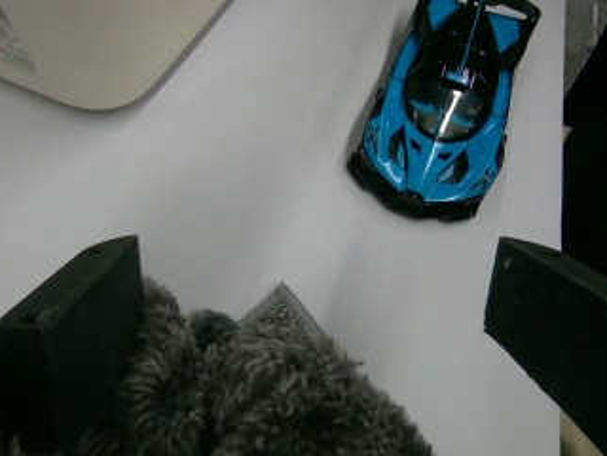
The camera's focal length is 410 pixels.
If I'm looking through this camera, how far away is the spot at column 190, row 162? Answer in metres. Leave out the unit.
0.205
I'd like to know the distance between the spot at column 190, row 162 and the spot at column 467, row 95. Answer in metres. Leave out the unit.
0.144
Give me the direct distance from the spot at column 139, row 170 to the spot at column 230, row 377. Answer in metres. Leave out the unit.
0.150
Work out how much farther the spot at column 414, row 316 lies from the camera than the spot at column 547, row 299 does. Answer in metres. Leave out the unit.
0.103
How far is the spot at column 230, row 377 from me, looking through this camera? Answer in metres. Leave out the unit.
0.078
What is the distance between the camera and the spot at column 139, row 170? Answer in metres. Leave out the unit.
0.199
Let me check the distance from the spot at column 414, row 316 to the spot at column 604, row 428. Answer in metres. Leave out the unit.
0.114
